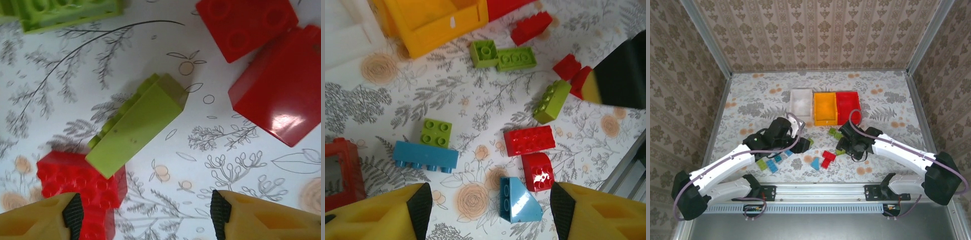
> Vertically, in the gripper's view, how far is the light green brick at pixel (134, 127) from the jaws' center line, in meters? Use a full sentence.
The up/down move of the end effector in its own frame that lines it up with the light green brick at pixel (134, 127) is 0.020m up.
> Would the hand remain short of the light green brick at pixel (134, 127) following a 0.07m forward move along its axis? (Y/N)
N.
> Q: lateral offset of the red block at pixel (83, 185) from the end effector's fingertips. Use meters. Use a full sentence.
The arm's lateral step to align the jaws with the red block at pixel (83, 185) is 0.043m left.
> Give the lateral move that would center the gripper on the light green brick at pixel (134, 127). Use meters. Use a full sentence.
The lateral move that lines the hand up with the light green brick at pixel (134, 127) is 0.006m left.
